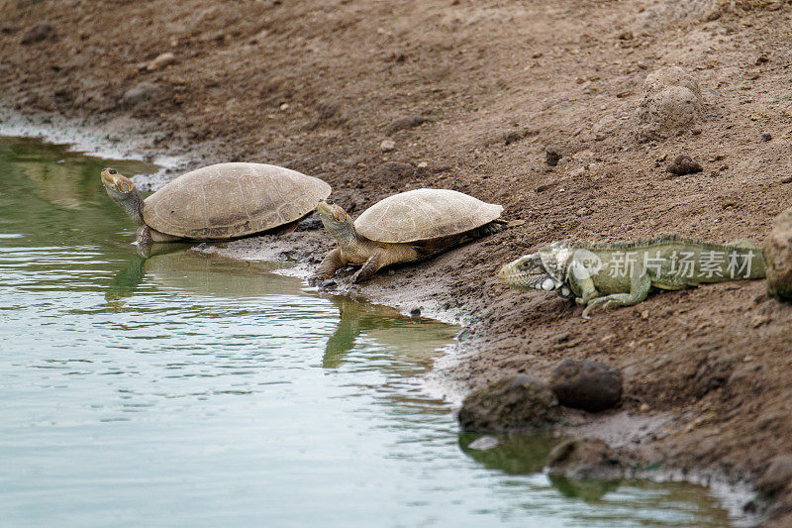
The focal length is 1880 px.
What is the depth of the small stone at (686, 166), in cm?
1654.7
